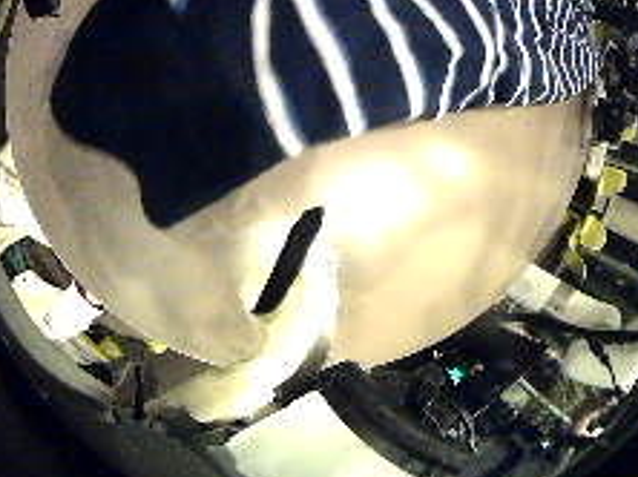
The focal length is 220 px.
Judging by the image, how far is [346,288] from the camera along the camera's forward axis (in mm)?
180

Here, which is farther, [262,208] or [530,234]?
[530,234]

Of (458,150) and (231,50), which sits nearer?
(231,50)

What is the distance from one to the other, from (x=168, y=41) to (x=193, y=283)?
14.5 cm

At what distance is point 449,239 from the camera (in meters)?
0.182

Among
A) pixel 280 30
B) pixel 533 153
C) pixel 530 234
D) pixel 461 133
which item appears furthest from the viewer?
pixel 530 234

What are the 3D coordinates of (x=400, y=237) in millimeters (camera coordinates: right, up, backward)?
(62, -1, -163)

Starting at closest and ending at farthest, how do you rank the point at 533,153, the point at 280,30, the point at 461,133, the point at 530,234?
the point at 280,30 → the point at 461,133 → the point at 533,153 → the point at 530,234

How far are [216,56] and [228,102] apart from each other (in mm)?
24

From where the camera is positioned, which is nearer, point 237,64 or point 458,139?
point 237,64

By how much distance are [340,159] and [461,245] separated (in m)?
0.157

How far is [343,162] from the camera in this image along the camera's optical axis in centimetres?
12.0

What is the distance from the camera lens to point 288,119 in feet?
0.326

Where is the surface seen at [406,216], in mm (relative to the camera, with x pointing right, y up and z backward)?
(64, 13, -154)

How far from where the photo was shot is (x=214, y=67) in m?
0.078

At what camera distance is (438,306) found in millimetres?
239

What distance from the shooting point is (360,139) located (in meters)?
0.115

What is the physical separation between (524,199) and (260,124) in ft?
0.968

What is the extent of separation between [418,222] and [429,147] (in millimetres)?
59

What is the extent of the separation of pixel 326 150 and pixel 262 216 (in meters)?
0.054

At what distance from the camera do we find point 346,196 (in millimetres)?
134

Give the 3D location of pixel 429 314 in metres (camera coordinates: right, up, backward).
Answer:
(0.123, -0.098, -0.244)

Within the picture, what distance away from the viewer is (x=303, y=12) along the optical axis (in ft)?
0.222
